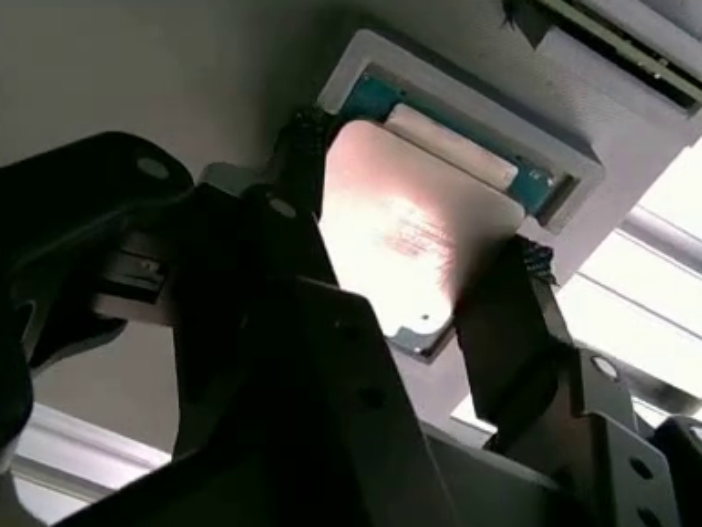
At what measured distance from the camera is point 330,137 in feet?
0.46

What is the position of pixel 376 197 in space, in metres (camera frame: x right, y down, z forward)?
(0.005, -0.013, 0.142)

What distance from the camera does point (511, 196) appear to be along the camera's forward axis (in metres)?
0.15

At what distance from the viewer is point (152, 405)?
0.20 meters

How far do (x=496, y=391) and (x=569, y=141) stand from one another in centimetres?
5.3

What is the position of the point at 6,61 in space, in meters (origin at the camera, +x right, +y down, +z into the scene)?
(-0.070, -0.041, 0.147)

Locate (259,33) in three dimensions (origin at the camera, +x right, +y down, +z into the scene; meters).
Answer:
(-0.018, -0.045, 0.143)

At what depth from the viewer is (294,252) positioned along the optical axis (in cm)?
10.1

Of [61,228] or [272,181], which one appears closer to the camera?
[61,228]

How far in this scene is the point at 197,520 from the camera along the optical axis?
0.216ft

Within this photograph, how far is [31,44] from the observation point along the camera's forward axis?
0.475 feet

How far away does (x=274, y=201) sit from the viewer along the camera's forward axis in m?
0.11

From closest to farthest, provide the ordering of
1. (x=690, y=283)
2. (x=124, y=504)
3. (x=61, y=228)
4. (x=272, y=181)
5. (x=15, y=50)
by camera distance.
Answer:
(x=124, y=504), (x=61, y=228), (x=272, y=181), (x=15, y=50), (x=690, y=283)

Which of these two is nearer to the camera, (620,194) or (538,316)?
(538,316)

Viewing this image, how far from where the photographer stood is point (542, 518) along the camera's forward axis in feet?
0.27

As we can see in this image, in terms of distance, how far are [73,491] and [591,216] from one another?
0.18 meters

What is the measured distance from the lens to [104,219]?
94 millimetres

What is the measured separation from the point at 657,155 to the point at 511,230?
1.47 inches

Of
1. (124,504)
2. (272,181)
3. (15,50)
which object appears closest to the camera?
(124,504)

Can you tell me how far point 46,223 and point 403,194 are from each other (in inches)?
2.86

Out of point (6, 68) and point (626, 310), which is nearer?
point (6, 68)

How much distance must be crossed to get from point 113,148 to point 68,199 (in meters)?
0.02
